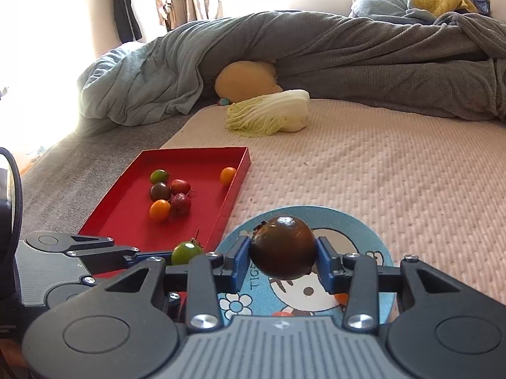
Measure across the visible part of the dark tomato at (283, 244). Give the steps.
True span ~ 3.3 cm
Opposite edges: (283, 215), (283, 280)
Apparent span = 280 - 215 = 65 px
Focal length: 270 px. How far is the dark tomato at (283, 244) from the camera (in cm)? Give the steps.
Distance from the camera = focal length * true span / apparent span = 270 * 3.3 / 65 = 13.7 cm
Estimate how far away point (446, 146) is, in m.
0.431
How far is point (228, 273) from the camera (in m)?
0.098
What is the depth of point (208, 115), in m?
0.665
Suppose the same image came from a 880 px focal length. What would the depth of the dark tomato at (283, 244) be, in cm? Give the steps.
Distance from the camera = focal length * true span / apparent span = 880 * 3.3 / 65 = 44.7 cm
